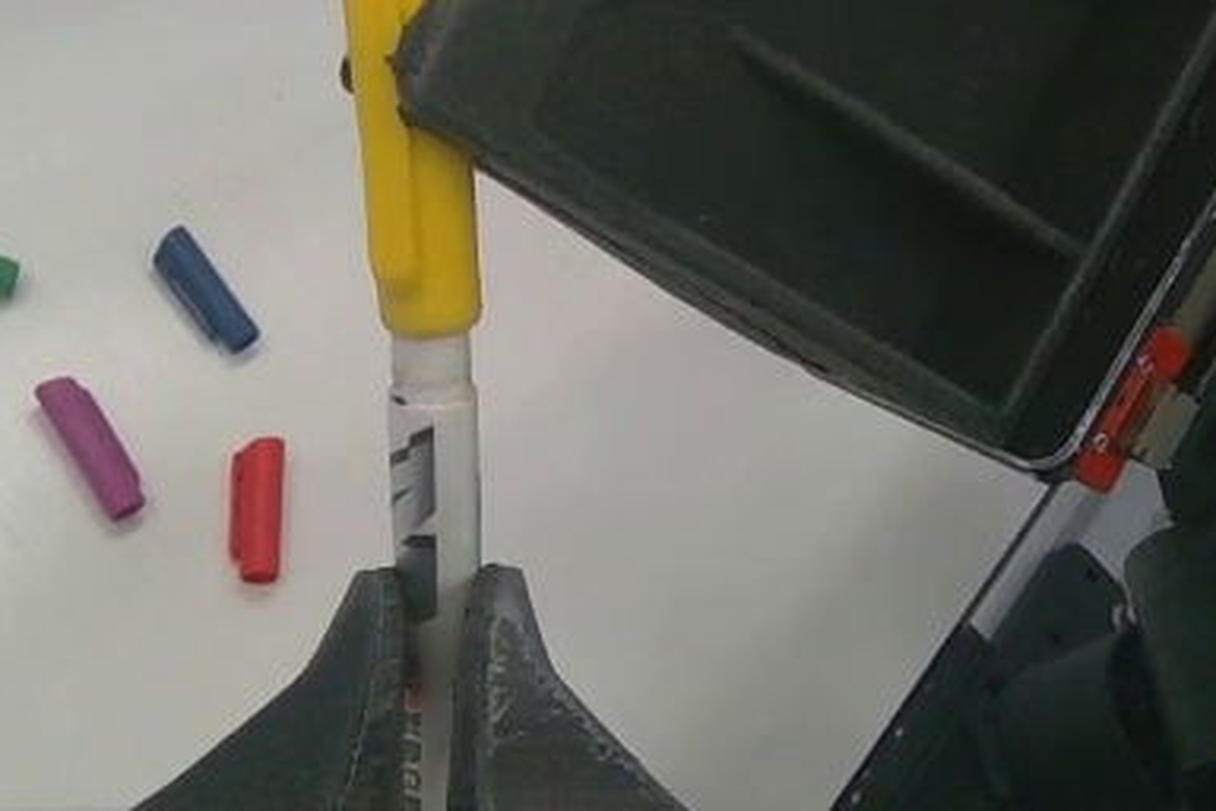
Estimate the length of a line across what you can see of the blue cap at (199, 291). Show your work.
Physical span ≈ 4.3 cm
Opposite edges: (161, 236), (243, 352)
Span in the image = √((243 − 161)² + (352 − 236)²) = 142 px
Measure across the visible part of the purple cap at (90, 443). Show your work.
Physical span ≈ 4.3 cm
Opposite edges: (52, 380), (135, 515)
Span in the image = √((135 − 52)² + (515 − 380)²) = 158 px
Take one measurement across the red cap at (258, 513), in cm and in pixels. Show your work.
Physical span ≈ 4.2 cm
Opposite edges: (258, 438), (258, 584)
Span in the image = 584 − 438 = 146 px
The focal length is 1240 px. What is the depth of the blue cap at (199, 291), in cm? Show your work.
Depth = focal length × physical span ÷ span in the image = 1240 × 4.3 ÷ 142 = 37.5 cm
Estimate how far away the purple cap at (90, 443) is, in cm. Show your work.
Depth = focal length × physical span ÷ span in the image = 1240 × 4.3 ÷ 158 = 33.7 cm
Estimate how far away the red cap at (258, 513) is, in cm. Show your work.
Depth = focal length × physical span ÷ span in the image = 1240 × 4.2 ÷ 146 = 35.7 cm
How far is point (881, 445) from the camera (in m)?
0.48
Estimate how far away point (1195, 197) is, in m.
0.14
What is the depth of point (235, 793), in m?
0.08
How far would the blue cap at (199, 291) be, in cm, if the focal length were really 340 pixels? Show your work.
Depth = focal length × physical span ÷ span in the image = 340 × 4.3 ÷ 142 = 10.3 cm
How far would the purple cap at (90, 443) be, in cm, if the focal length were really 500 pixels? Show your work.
Depth = focal length × physical span ÷ span in the image = 500 × 4.3 ÷ 158 = 13.6 cm
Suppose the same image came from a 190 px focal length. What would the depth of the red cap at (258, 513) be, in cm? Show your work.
Depth = focal length × physical span ÷ span in the image = 190 × 4.2 ÷ 146 = 5.5 cm
